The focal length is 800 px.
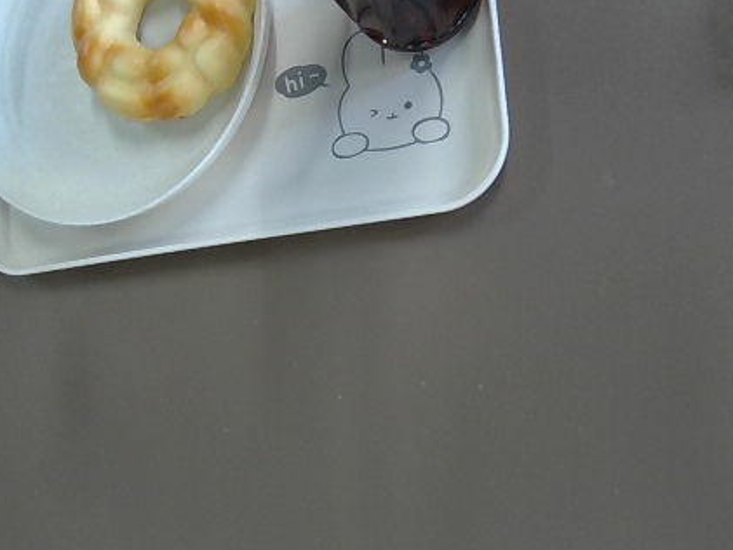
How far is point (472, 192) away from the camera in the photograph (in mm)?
357

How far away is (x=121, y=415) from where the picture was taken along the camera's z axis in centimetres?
42.5

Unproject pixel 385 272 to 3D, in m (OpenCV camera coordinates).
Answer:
(0.009, -0.001, 0.380)

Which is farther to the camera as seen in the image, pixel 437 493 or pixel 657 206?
pixel 437 493

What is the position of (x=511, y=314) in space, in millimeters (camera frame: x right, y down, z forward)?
(64, 17, 358)

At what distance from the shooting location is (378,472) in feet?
1.23

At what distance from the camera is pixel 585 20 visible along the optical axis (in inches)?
14.00

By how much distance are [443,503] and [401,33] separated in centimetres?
21.1

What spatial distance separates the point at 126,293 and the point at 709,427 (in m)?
0.29

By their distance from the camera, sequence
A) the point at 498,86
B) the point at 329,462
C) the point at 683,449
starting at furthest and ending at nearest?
the point at 329,462
the point at 498,86
the point at 683,449

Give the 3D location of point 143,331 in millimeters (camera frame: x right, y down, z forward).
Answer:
(-117, 30, 426)

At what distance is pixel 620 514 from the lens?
335mm

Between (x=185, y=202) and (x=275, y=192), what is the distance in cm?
5.3

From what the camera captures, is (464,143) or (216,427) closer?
(464,143)

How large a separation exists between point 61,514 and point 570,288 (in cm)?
29.1

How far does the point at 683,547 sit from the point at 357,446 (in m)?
0.15

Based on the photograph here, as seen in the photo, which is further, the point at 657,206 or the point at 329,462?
the point at 329,462

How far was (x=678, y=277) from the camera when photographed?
0.33m

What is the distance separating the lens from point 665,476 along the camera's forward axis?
32.9cm

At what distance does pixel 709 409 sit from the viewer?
0.33 metres

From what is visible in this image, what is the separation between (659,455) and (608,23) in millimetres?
187

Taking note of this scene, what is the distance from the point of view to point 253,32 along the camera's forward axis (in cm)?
40.5

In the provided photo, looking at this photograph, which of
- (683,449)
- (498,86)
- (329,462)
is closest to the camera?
(683,449)
